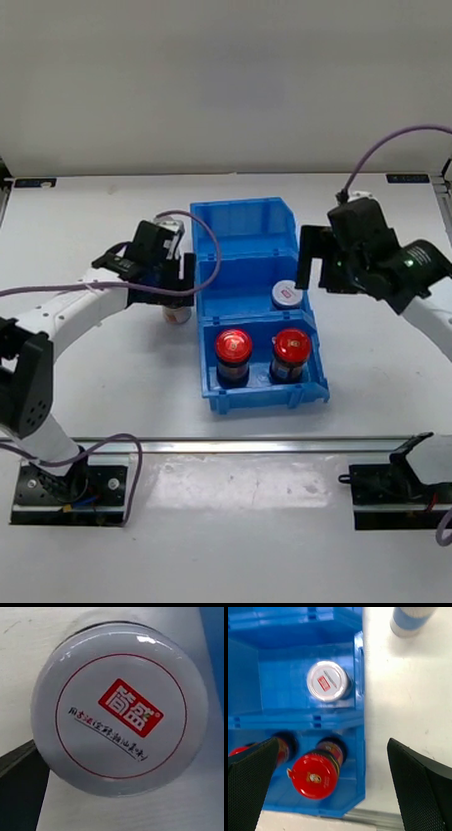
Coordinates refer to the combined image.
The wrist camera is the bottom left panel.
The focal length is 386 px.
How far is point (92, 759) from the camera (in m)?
0.132
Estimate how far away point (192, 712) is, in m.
0.132
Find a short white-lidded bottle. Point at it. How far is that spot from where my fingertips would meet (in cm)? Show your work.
Where the fingertips would meet: pixel (137, 748), depth ~ 14.9 cm
Short white-lidded bottle: pixel (120, 712), depth ~ 12.9 cm
Forward = object depth - fingertip depth = 12.9 - 14.9 = -2.0 cm
Right of the fingertips ~ -0.5 cm
Down from the fingertips ~ -1.4 cm
Distance = sqrt(forward**2 + right**2 + down**2) = sqrt((-2.0)**2 + (-0.5)**2 + (-1.4)**2) = 2.5 cm
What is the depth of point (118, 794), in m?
0.138
